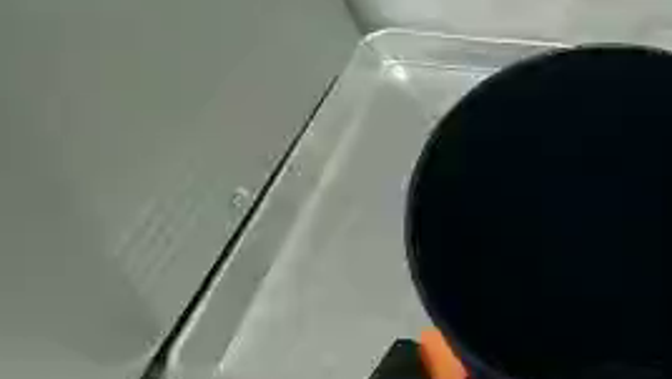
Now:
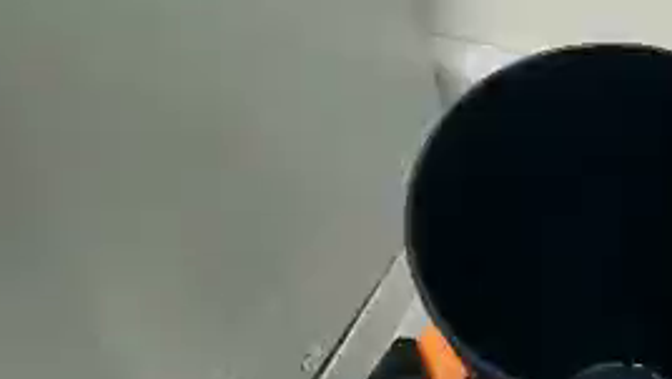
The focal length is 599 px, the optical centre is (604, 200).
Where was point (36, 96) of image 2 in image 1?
out of view
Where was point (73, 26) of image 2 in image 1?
out of view
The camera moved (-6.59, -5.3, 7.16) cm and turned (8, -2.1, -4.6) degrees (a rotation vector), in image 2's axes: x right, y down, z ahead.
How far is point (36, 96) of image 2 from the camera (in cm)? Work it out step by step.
Match in image 1: out of view, so can't triangulate
Depth by eye ~ 17.7 cm
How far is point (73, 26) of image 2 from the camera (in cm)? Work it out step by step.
Match in image 1: out of view, so can't triangulate
Depth by eye ~ 18.3 cm
